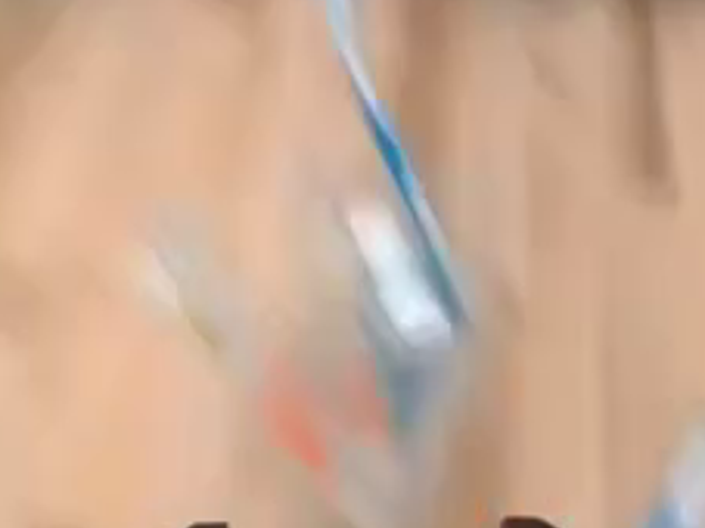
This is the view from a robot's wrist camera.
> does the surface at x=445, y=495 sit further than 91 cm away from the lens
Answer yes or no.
no
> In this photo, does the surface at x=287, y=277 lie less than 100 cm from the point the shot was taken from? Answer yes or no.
yes
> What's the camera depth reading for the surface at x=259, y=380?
48.8 cm
